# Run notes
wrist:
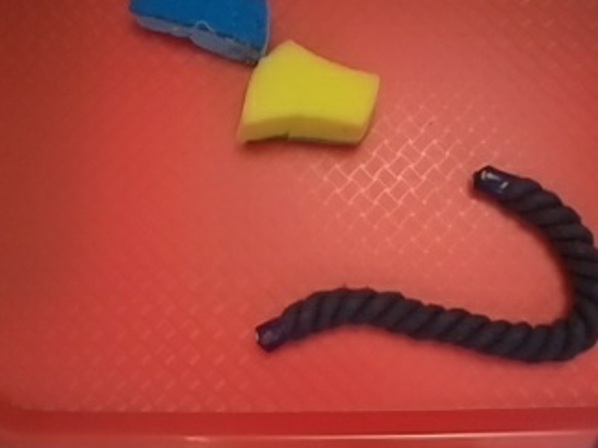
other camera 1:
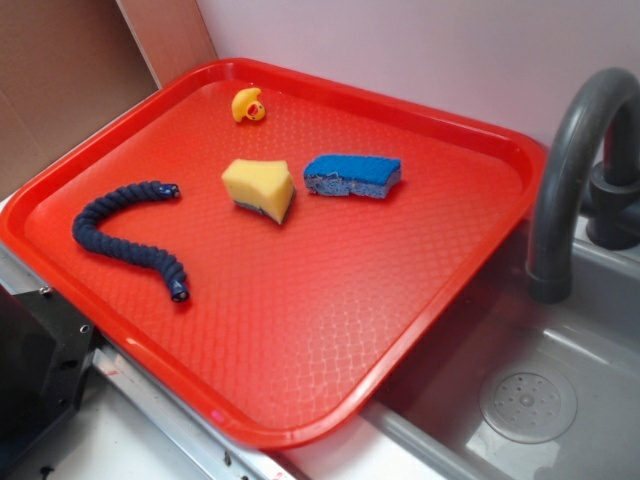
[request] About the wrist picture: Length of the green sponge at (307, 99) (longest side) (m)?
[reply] Approximately 0.056 m.
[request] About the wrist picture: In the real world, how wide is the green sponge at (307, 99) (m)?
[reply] Probably around 0.038 m.
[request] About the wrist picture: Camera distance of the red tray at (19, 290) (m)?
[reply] Its depth is about 0.285 m.
